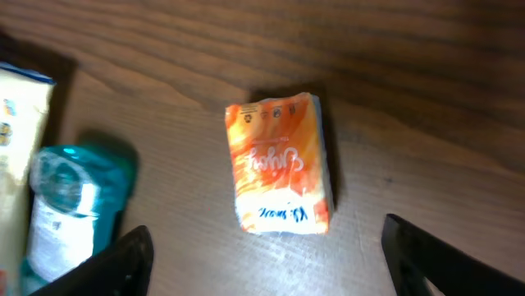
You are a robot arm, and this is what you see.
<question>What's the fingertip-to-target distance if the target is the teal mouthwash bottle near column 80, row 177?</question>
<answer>~153 mm</answer>
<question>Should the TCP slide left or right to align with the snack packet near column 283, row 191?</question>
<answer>Right</answer>
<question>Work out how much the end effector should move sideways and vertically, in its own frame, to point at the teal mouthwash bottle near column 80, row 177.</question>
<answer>125 mm left and 24 mm down</answer>
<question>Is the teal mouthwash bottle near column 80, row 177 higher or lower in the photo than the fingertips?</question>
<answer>Higher</answer>
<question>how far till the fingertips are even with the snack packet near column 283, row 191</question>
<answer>~42 mm</answer>
